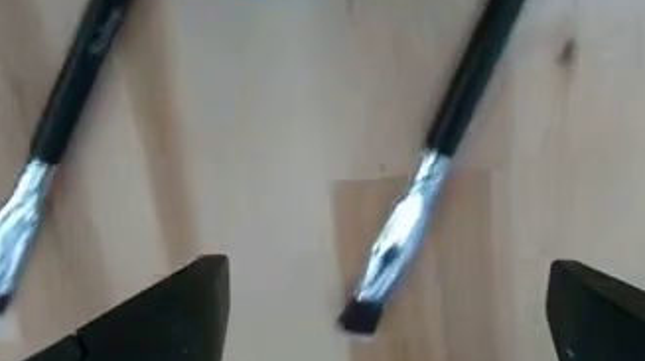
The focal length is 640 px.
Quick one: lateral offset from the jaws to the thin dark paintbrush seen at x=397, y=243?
Right by 0.2 inches
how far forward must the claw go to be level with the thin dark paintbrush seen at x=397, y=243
1.7 inches
